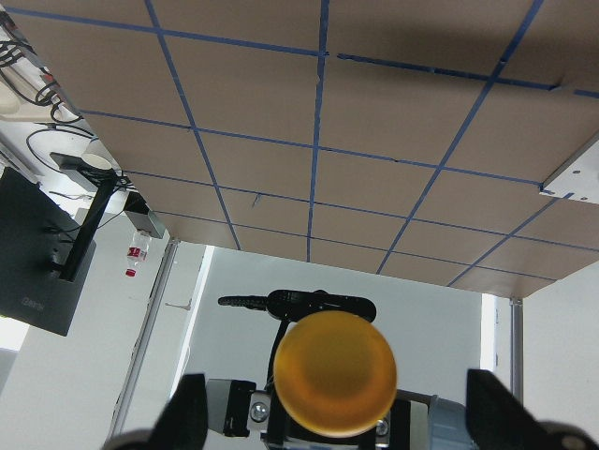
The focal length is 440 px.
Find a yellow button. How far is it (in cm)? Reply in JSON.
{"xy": [335, 372], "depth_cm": 22.4}
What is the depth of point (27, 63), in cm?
84.0
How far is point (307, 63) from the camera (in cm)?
64.0
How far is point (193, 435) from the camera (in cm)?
12.8
